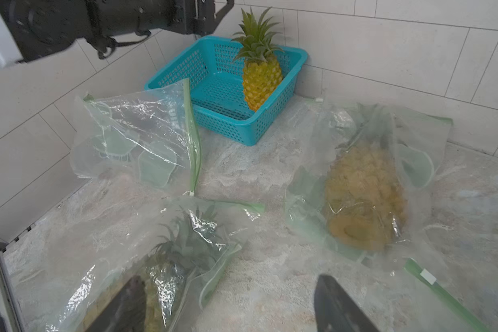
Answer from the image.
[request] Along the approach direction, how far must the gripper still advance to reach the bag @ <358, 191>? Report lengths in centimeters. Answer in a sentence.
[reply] The bag @ <358, 191> lies ahead of the gripper tips, along the gripper axis, by 23.2 cm.
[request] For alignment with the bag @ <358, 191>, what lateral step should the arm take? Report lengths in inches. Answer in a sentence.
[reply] Taken left-right from the claw, the bag @ <358, 191> is located 6.7 in right.
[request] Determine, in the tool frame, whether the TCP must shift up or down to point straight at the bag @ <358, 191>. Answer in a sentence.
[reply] To aim directly at the bag @ <358, 191>, the end effector must shift, in its own frame, down.
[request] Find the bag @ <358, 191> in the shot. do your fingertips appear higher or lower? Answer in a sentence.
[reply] In the shot, the fingertips appear lower than the bag @ <358, 191>.
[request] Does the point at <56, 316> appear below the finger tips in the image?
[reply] Yes.
